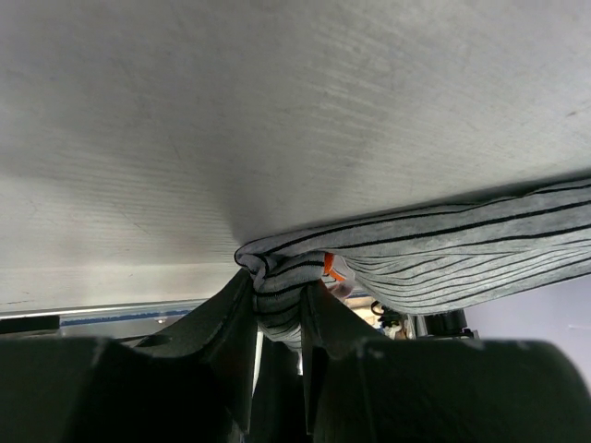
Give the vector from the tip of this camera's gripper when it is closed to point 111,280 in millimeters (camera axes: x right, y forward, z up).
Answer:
(-73, 4, -6)

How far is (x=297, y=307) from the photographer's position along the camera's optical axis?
132 millimetres

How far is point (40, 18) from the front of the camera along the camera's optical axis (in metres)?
0.03

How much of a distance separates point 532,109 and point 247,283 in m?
0.09

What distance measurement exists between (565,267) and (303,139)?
12.6 cm

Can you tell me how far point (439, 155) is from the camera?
0.247ft

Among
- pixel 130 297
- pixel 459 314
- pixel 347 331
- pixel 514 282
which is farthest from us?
pixel 459 314

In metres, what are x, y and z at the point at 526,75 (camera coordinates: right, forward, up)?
(0.034, 0.052, 0.022)

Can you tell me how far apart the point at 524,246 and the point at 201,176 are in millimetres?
103

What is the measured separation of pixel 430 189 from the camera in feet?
0.32

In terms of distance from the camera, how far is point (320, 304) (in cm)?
9.7

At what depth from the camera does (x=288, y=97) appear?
0.162 feet

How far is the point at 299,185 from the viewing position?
81mm

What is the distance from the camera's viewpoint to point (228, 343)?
0.291 feet

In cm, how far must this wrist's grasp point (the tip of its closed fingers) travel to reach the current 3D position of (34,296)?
11.8

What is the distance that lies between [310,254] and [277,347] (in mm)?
68

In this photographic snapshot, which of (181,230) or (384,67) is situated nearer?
(384,67)

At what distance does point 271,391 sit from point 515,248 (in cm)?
11.7

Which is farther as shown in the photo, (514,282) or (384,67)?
(514,282)

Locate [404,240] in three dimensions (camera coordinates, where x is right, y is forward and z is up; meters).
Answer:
(0.034, 0.111, -0.005)

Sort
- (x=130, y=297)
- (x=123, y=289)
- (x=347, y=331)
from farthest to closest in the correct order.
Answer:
(x=130, y=297) → (x=123, y=289) → (x=347, y=331)

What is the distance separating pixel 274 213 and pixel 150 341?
0.04 metres

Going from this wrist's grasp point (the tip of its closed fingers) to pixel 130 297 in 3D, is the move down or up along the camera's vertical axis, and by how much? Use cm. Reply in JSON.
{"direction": "down", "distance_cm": 2.5}

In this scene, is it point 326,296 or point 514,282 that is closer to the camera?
point 326,296

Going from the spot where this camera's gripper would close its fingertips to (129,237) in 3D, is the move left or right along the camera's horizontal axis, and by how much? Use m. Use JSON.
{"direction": "left", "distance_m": 0.041}

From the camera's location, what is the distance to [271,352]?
0.550 feet

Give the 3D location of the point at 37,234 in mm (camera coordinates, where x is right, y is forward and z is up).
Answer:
(-62, 87, -2)
